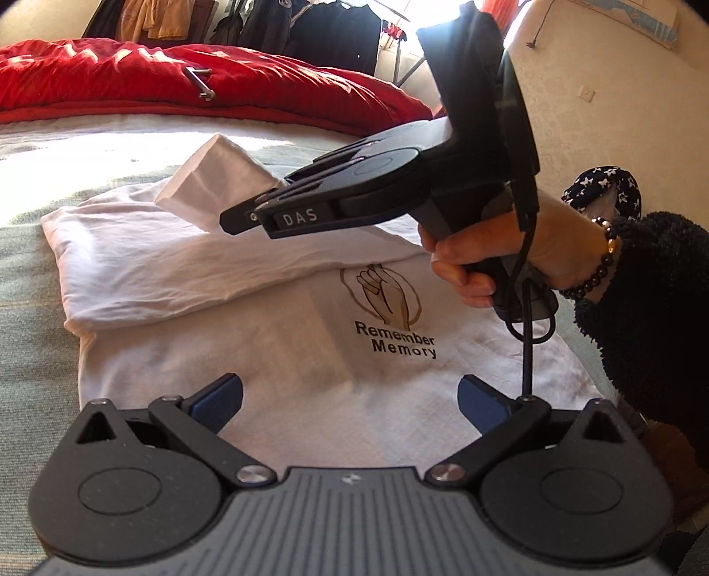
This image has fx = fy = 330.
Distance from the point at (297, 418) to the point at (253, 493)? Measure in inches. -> 5 inches.
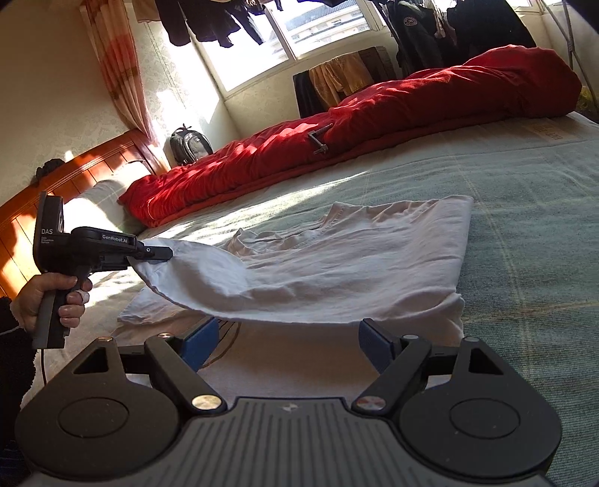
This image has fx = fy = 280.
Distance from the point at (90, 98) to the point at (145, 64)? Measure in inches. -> 26 inches.
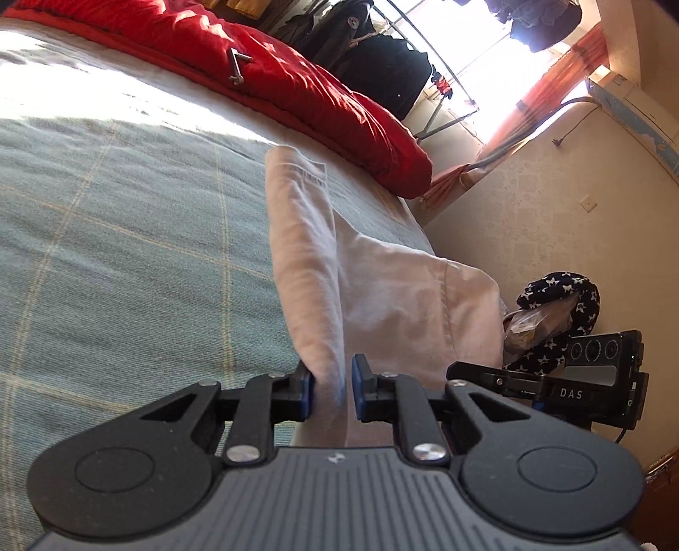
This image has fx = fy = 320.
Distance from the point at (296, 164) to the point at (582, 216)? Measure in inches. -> 75 inches.
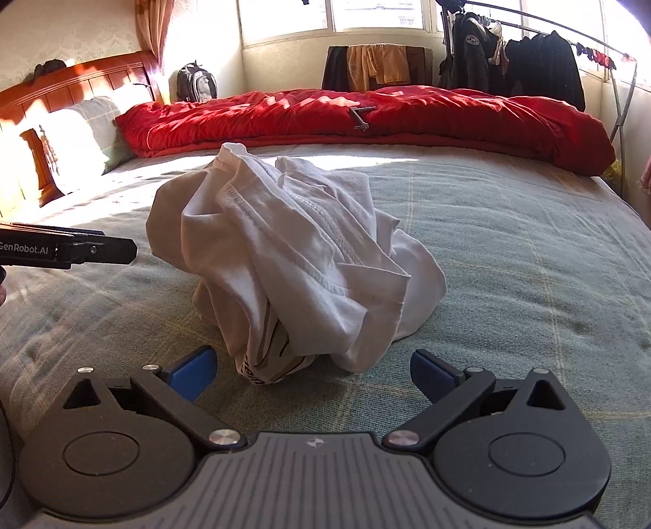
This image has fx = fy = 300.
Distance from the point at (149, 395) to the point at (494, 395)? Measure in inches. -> 4 inches.
